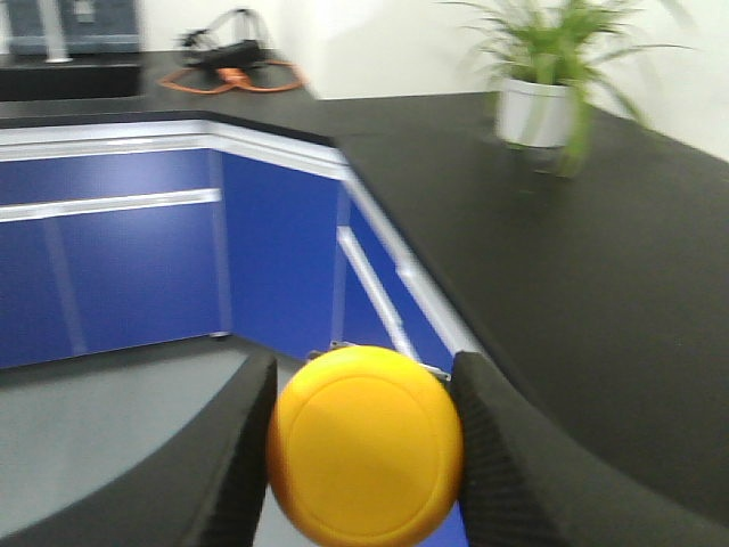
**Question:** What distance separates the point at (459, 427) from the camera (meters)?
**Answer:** 0.10 meters.

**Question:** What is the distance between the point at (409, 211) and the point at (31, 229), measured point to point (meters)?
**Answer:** 1.01 meters.

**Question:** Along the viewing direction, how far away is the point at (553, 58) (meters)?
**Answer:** 1.09 meters.

